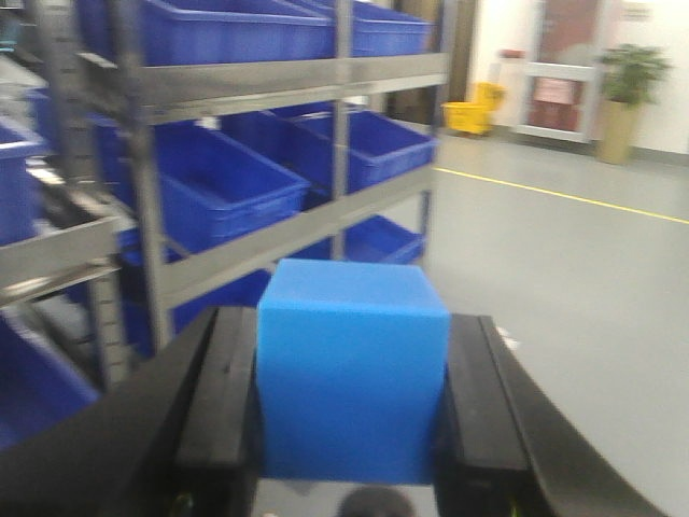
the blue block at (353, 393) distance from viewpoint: 9.3cm
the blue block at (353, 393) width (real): 3.3cm
